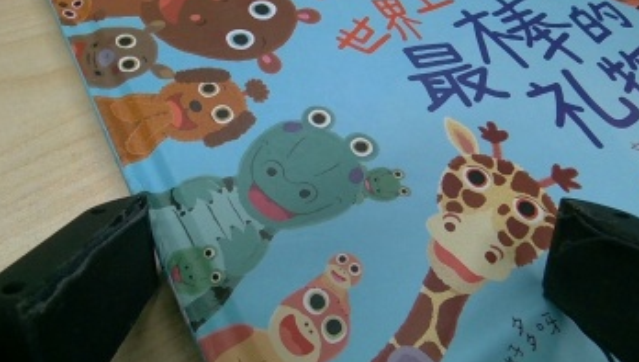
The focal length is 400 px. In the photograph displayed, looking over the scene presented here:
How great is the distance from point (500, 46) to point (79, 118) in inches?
5.35

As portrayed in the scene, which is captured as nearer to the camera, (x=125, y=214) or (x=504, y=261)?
(x=125, y=214)

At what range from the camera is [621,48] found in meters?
0.143

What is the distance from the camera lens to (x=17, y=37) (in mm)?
129

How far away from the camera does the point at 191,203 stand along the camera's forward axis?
9.4 cm

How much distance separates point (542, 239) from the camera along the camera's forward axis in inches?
3.95

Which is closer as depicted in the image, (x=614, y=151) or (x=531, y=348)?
(x=531, y=348)

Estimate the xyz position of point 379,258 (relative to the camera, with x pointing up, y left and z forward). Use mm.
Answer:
(-18, -14, 93)

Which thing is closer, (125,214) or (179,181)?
(125,214)

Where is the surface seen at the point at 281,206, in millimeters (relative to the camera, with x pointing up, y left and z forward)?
(-6, 9, 97)

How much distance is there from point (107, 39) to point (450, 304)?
0.375ft

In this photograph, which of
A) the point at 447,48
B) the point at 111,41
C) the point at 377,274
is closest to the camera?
the point at 377,274

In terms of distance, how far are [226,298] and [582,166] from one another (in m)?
0.096

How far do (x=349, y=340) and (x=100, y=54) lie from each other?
0.325ft

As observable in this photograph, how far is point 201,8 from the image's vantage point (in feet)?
0.430

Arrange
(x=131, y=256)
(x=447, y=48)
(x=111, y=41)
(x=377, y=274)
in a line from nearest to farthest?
(x=131, y=256)
(x=377, y=274)
(x=111, y=41)
(x=447, y=48)

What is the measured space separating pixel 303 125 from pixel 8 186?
0.079 m

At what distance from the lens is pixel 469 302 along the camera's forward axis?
9.0 centimetres

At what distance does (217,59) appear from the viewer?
0.365 feet

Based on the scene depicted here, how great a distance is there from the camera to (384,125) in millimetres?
104

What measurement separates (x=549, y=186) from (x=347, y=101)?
0.056m

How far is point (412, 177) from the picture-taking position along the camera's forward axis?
100 millimetres

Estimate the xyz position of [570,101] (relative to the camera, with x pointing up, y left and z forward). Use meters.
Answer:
(0.025, -0.078, 0.126)
